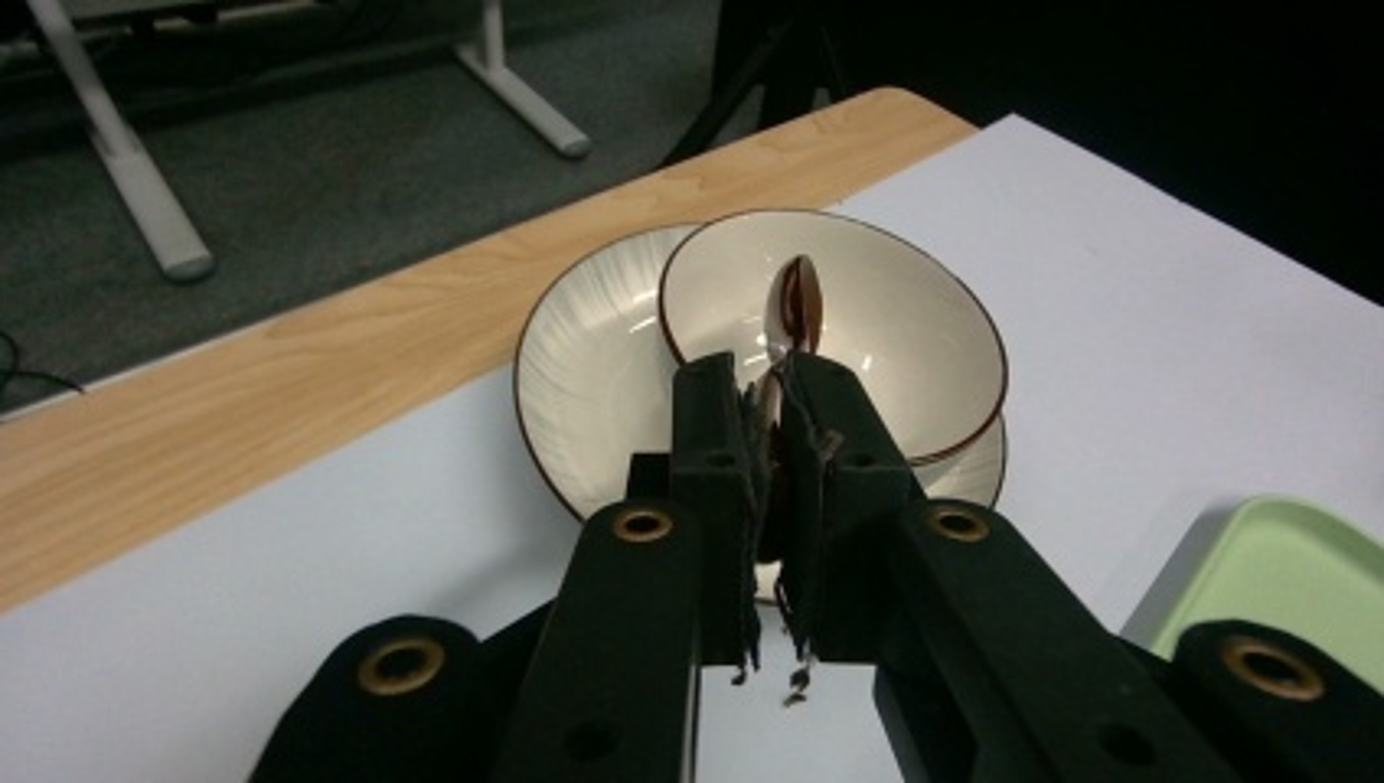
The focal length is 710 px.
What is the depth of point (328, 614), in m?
0.216
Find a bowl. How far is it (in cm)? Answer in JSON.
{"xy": [909, 334], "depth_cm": 25.5}
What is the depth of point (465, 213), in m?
1.351
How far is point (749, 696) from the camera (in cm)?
21.7
